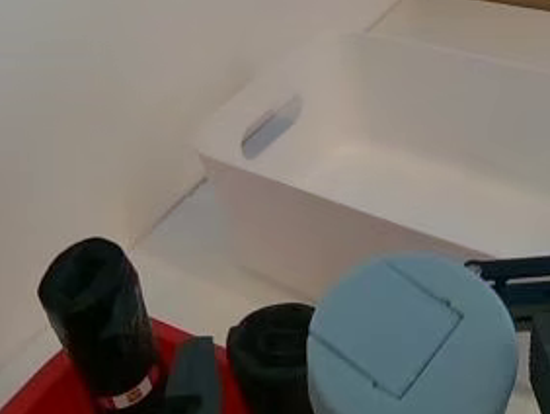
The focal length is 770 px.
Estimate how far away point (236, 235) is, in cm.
56.5
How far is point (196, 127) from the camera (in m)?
0.67
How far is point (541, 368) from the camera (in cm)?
17.8
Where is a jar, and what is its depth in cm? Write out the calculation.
Pixel: (410, 358)
Opposite edges: (309, 393), (515, 363)
Size in pixels = √((515 − 309)² + (393 − 363)²) = 208 px
True size ≈ 4.7 cm
Distance = focal length × true size ÷ size in pixels = 770 × 4.7 ÷ 208 = 17.4 cm
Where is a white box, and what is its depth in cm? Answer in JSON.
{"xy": [367, 147], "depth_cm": 68.8}
